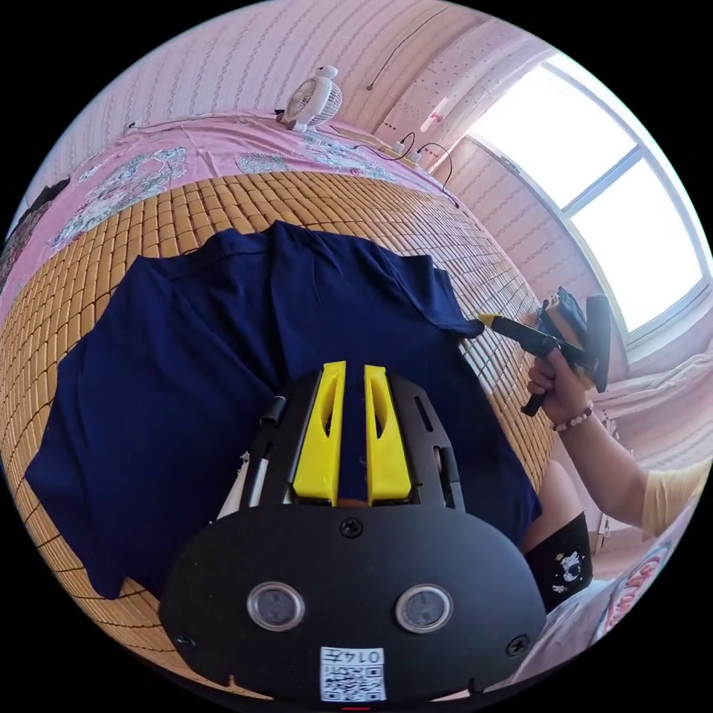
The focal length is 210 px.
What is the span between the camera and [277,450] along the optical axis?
0.230 feet

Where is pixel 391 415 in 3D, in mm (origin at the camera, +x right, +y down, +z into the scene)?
(14, 22, 87)

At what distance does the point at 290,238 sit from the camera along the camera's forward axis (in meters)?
0.215

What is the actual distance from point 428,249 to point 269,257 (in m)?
0.317

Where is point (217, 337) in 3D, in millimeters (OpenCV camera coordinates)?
(-121, -23, 153)

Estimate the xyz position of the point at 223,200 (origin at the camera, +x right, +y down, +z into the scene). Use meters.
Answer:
(-0.198, -0.238, 0.209)

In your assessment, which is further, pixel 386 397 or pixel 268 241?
pixel 268 241

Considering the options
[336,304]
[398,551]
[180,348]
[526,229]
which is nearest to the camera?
[398,551]

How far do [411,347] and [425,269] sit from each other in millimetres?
147

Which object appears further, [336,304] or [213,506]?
[336,304]

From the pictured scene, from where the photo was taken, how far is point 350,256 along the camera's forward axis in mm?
245

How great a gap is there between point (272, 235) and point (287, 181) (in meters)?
0.199

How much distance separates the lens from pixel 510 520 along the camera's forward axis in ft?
0.697

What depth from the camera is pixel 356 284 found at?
237 millimetres

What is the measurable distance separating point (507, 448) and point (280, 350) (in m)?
0.324

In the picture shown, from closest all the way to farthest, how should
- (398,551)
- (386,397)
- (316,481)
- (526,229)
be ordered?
(398,551), (316,481), (386,397), (526,229)

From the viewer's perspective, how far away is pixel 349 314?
0.220 metres

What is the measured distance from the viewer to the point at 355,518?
48mm

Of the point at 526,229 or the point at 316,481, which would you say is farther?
the point at 526,229

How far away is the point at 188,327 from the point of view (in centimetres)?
14.3

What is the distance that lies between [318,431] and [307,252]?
0.213m

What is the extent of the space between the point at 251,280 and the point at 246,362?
8.7 cm

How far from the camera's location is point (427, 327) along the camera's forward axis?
0.255 m
